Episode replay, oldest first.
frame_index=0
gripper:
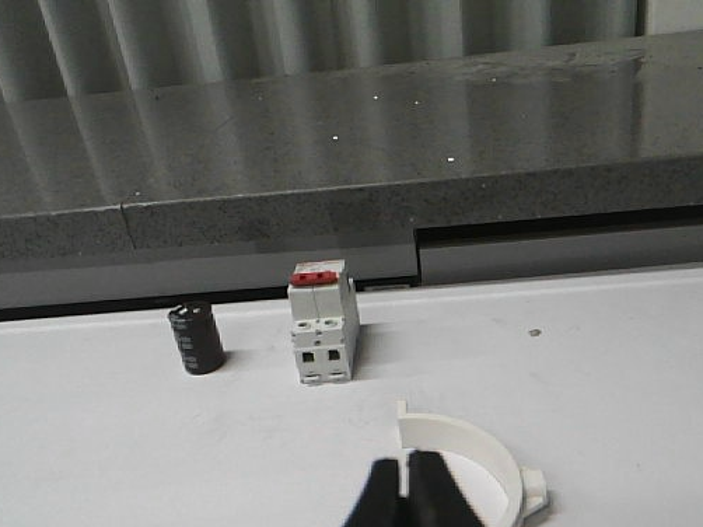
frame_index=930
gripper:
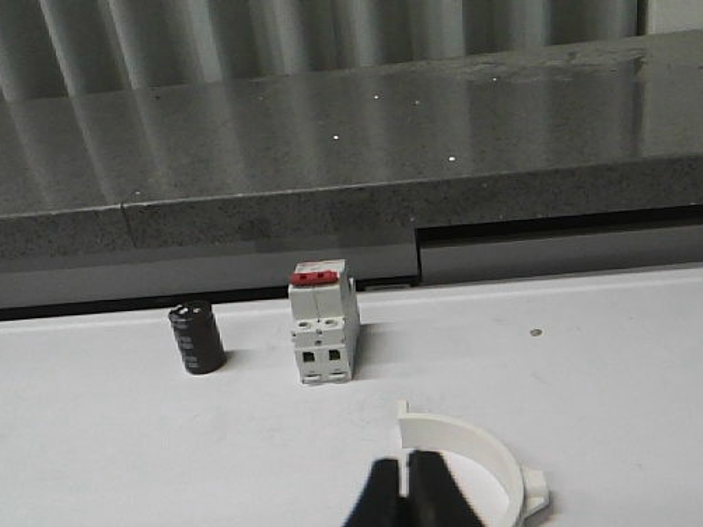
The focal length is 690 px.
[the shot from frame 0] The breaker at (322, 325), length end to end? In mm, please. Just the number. 83
